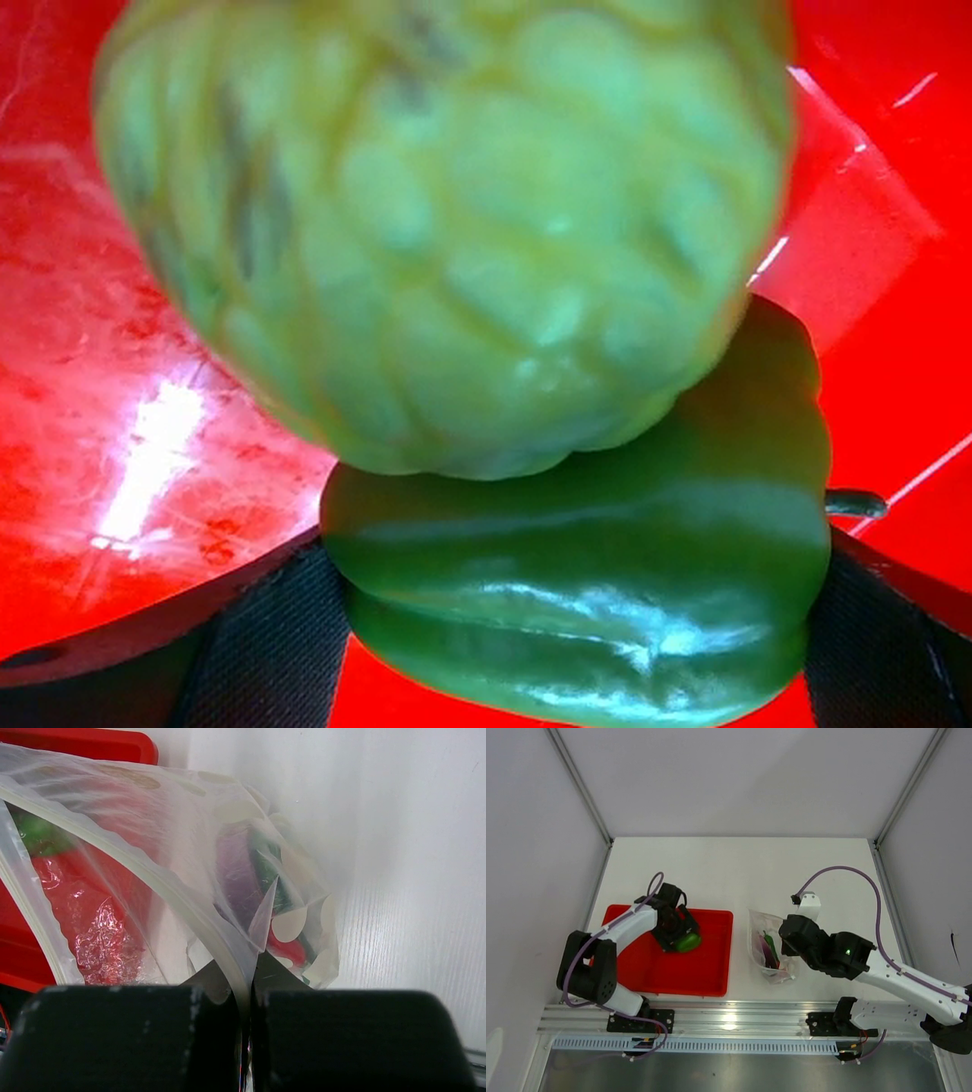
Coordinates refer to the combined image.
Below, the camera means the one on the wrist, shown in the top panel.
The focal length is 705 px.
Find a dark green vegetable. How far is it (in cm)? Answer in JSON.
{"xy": [591, 579], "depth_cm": 10.0}
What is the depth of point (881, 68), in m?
0.130
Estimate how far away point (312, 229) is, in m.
0.069
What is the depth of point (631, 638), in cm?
10.3
